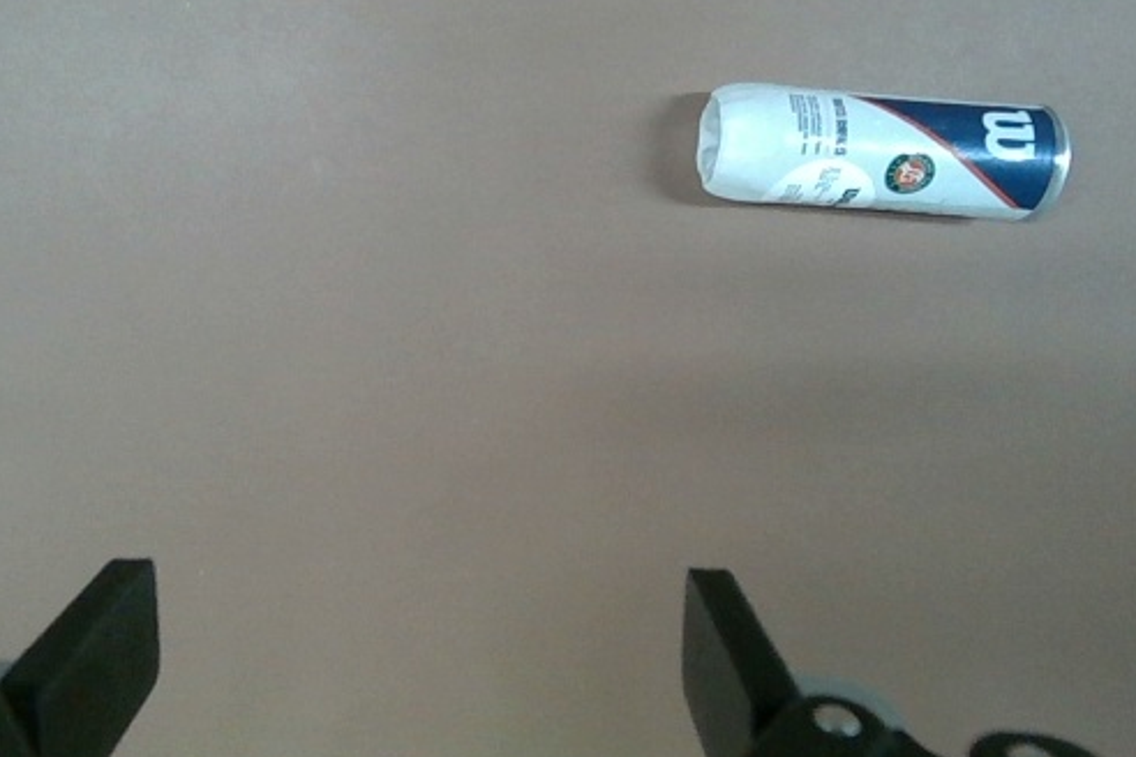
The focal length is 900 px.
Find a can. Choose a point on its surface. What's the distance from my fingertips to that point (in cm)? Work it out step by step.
Where the fingertips would meet: pixel (422, 618), depth ~ 16.4 cm
Can: pixel (776, 144), depth ~ 54.5 cm
Forward = object depth - fingertip depth = 54.5 - 16.4 = 38.1 cm
Right of the fingertips ~ 19.3 cm
Down from the fingertips ~ -14.5 cm
Total distance = sqrt(forward**2 + right**2 + down**2) = sqrt(38.1**2 + 19.3**2 + (-14.5)**2) = 45.1 cm
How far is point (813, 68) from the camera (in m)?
0.611
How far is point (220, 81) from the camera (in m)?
0.611
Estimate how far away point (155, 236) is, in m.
0.626
